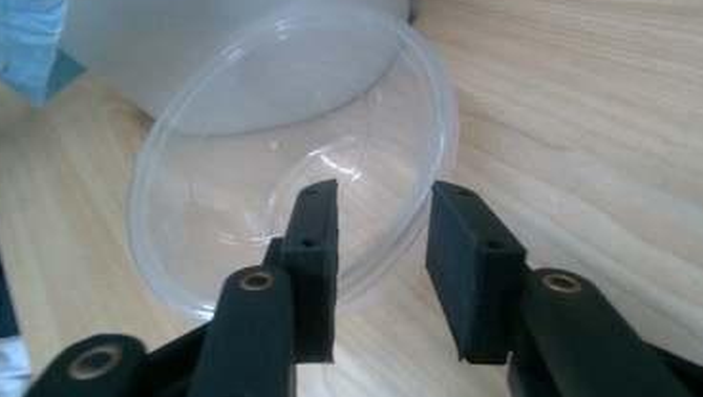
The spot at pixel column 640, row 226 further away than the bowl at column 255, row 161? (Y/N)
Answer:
N
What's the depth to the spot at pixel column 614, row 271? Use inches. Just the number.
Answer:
5.6
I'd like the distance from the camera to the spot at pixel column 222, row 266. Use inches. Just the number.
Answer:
7.5
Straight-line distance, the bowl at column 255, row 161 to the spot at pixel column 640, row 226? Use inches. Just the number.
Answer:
6.7
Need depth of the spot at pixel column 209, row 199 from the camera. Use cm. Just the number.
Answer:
20.8
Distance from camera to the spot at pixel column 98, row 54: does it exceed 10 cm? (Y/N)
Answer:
Y
